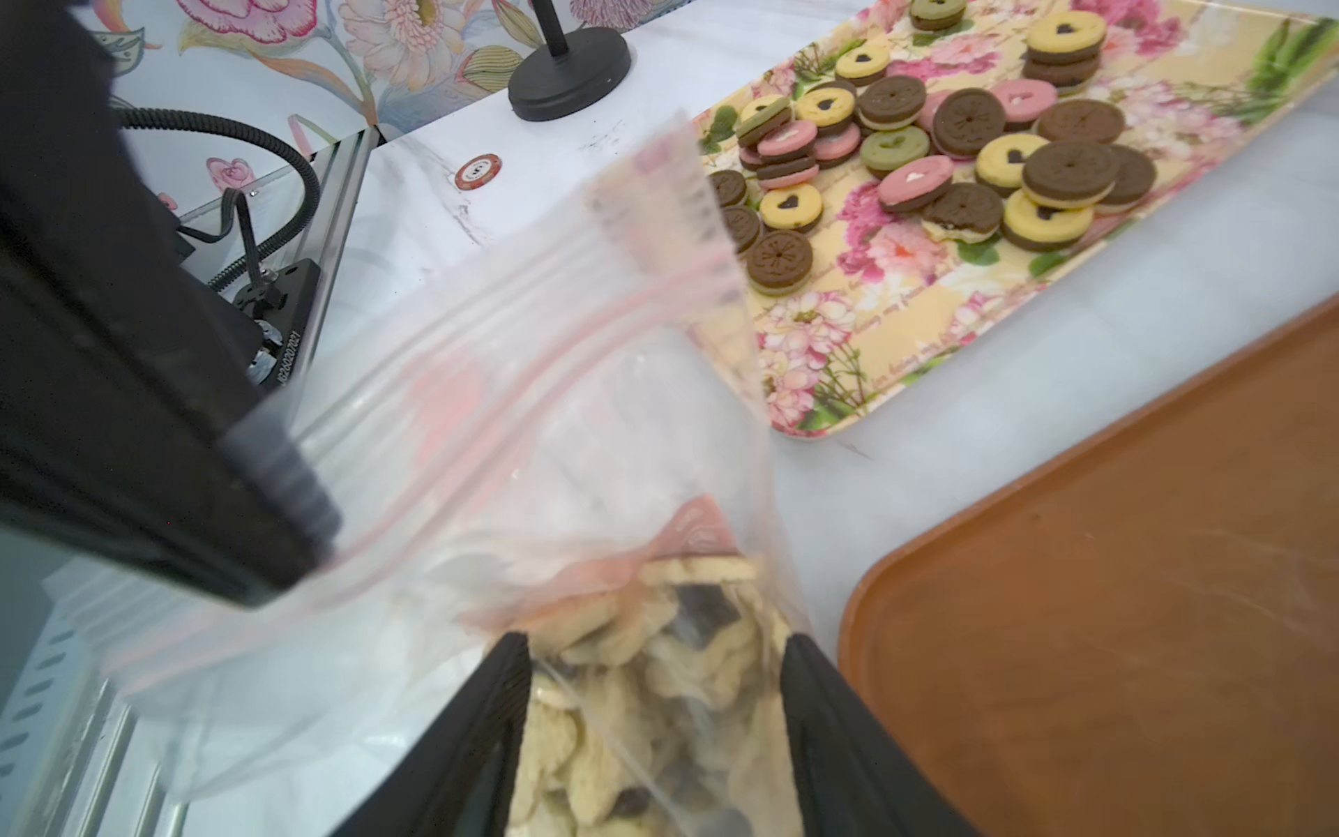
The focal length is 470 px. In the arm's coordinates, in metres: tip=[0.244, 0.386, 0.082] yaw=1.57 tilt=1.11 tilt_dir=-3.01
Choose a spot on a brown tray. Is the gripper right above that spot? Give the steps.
Brown tray: pixel (1090, 646)
Going straight down, the gripper lands at: (708, 703)
Gap right in the picture ≈ 0.106 m
Gap up in the picture ≈ 0.010 m
Picture right, in the arm's axes = (cos(yaw), sin(yaw)) = (cos(1.57), sin(1.57)) = (0.001, 1.000)
Picture up, in the arm's axes = (-sin(yaw), cos(yaw)) = (-1.000, 0.001)
Move = gap right × picture right + gap up × picture up = 0.106 × (0.001, 1.000) + 0.010 × (-1.000, 0.001) = (-0.010, 0.106) m
Goal = tip + move = (0.244, 0.386) + (-0.010, 0.106) = (0.234, 0.492) m
Distance to move = √((-0.010)² + 0.106²) = 0.106 m
Lined up (within 0.02 m)? 0.106 ≥ 0.02, so no
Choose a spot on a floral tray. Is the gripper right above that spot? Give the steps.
Floral tray: pixel (1206, 68)
Going straight down, the gripper lands at: (708, 703)
Gap right in the picture ≈ 0.252 m
Gap up in the picture ≈ 0.233 m
Picture right, in the arm's axes = (cos(yaw), sin(yaw)) = (cos(1.57), sin(1.57)) = (0.001, 1.000)
Picture up, in the arm's axes = (-sin(yaw), cos(yaw)) = (-1.000, 0.001)
Move = gap right × picture right + gap up × picture up = 0.252 × (0.001, 1.000) + 0.233 × (-1.000, 0.001) = (-0.233, 0.252) m
Goal = tip + move = (0.244, 0.386) + (-0.233, 0.252) = (0.011, 0.638) m
Distance to move = √((-0.233)² + 0.252²) = 0.343 m
Lined up (within 0.02 m)? 0.343 ≥ 0.02, so no
